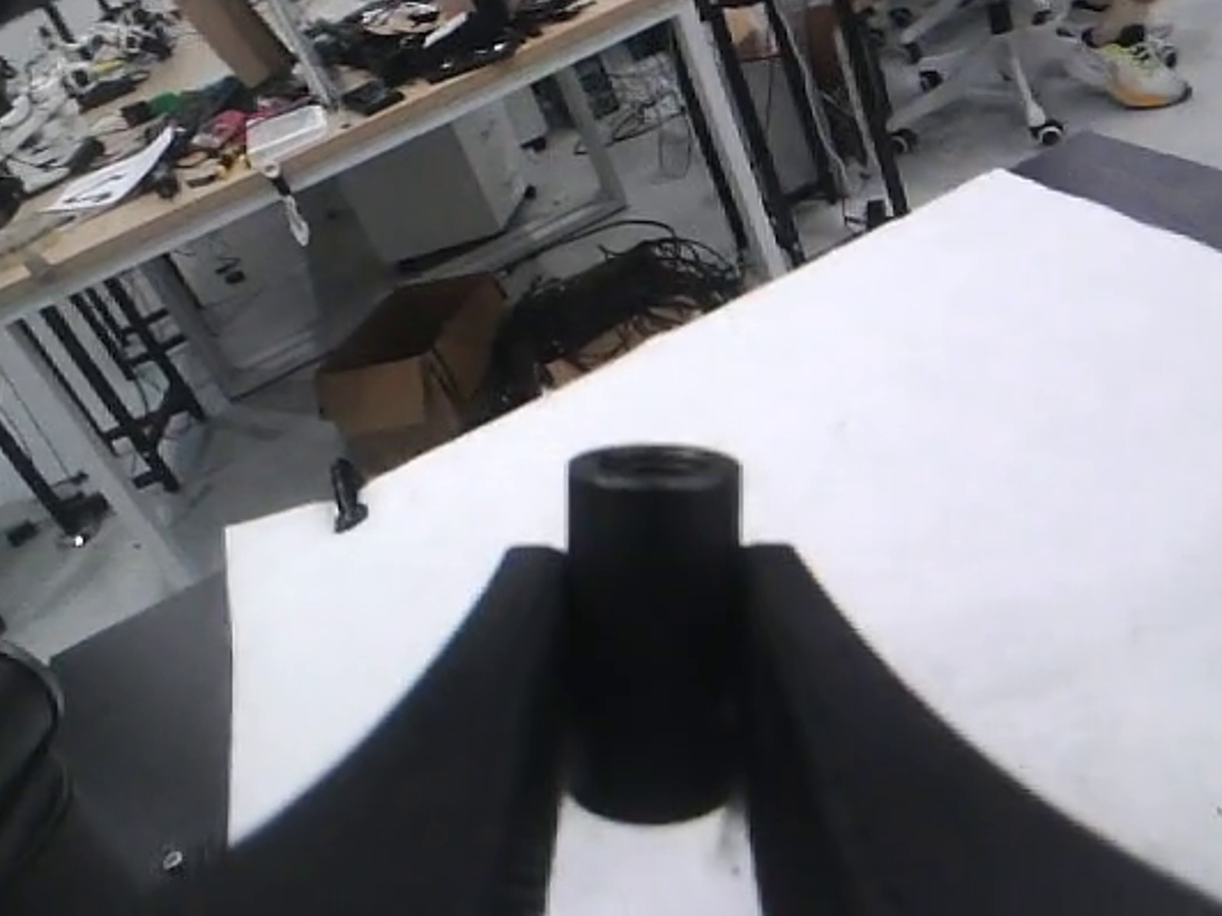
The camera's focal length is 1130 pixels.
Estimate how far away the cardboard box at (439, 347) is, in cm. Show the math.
Real span ~ 40.5 cm
Edges: (346, 441), (497, 290)
Apparent span = sqrt((497 - 346)**2 + (441 - 290)**2) = 214 px
Distance = focal length * real span / apparent span = 1130 * 40.5 / 214 = 213.9 cm
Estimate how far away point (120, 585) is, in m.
2.15
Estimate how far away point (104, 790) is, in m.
0.58
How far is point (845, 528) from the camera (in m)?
0.55
